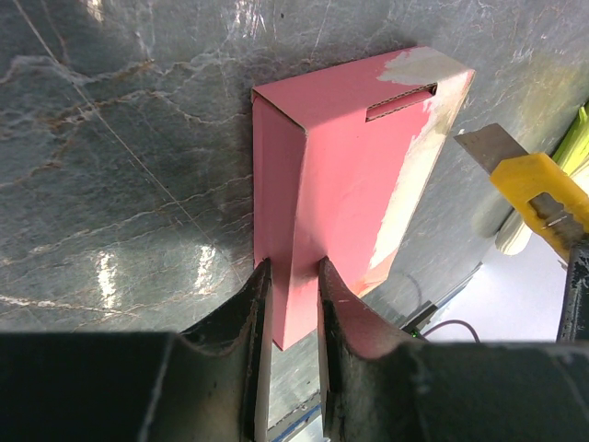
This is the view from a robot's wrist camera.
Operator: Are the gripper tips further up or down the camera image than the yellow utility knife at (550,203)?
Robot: Down.
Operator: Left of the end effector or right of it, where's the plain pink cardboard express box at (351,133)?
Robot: Right.
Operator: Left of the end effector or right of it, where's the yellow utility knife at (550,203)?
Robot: Right.
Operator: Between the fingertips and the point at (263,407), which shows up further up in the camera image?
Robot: The fingertips.
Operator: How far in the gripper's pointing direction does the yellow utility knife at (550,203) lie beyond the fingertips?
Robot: 0.009 meters.
